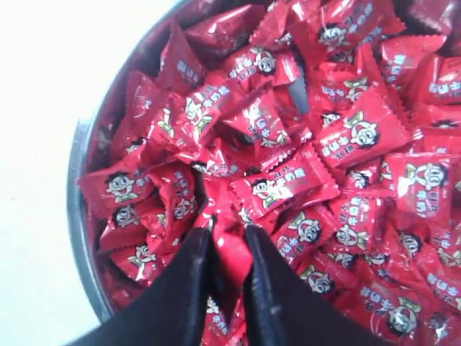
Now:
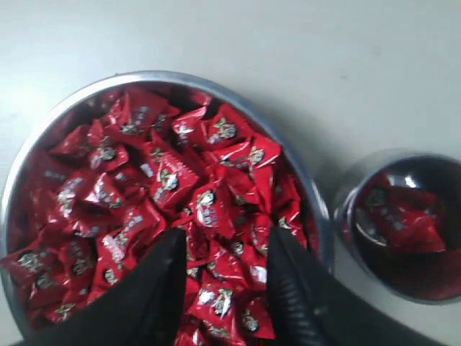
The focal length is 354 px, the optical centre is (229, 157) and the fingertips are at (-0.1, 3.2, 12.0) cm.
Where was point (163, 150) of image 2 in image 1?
[368, 83]
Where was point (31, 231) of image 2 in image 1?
[120, 141]
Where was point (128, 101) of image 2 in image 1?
out of view
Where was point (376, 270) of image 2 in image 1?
out of view
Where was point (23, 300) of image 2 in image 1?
[94, 236]
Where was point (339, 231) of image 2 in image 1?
out of view
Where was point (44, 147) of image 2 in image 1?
[179, 22]
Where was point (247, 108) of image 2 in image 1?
out of view
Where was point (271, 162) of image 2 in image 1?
out of view
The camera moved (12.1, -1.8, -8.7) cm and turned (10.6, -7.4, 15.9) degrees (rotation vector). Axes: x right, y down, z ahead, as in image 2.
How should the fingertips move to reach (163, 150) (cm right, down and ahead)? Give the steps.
In image 1: (368, 83)
Lens distortion: small
Corrected for the turn = (368, 83) rotated by (-10.6, 7.4, -15.9) degrees = (400, 104)
Disparity in x = 400 - 163 = 237 px
Pixels from centre = 400 - 229 = 171 px
Depth = (focal length × move right - pixels from centre × move ahead) / disparity = (354 × 12.1 - 171 × (-8.7)) / 237 = (4283.4 - (-1487.7)) / 237 = 5771.1 / 237 = 24.4 cm
Right of the camera = (x - centre x) × depth / focal length = (163 - 229) × 24.4 / 354 = -4.5 cm
Down from the camera = (y - centre y) × depth / focal length = (150 - 157) × 24.4 / 354 = -0.5 cm
Offset = (right, down, depth) - fingertips = (-4.5, -0.5, 24.4) - (-0.1, 3.2, 12.0) = (-4.4, -3.7, 12.4) cm
Between the fingers? no
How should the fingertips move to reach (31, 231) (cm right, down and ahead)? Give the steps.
In image 1: (120, 141)
Lens distortion: small
Corrected for the turn = (120, 141) rotated by (-10.6, 7.4, -15.9) degrees = (175, 230)
Disparity in x = 175 - 31 = 144 px
Pixels from centre = 175 - 229 = -54 px
Depth = (focal length × move right - pixels from centre × move ahead) / disparity = (354 × 12.1 - (-54) × (-8.7)) / 144 = (4283.4 - 469.8) / 144 = 3813.6 / 144 = 26.5 cm
Right of the camera ≈ -14.7 cm
Down from the camera ≈ 5.4 cm
Offset = (right, down, depth) - fingertips = (-14.7, 5.4, 26.5) - (-0.1, 3.2, 12.0) = (-14.6, 2.2, 14.5) cm
Between the fingers? no
